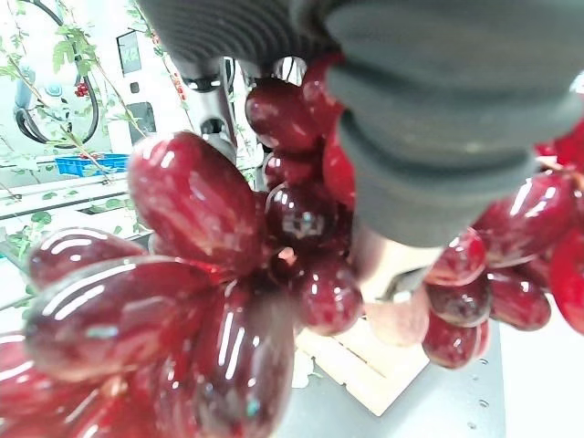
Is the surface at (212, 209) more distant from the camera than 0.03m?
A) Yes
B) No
A
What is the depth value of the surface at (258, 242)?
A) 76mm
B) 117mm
A
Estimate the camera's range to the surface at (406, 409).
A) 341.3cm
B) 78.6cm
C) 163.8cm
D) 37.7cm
D
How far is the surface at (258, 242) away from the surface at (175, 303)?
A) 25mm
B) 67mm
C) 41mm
A
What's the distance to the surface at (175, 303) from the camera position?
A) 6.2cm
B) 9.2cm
A
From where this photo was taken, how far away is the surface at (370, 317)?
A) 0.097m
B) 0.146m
A
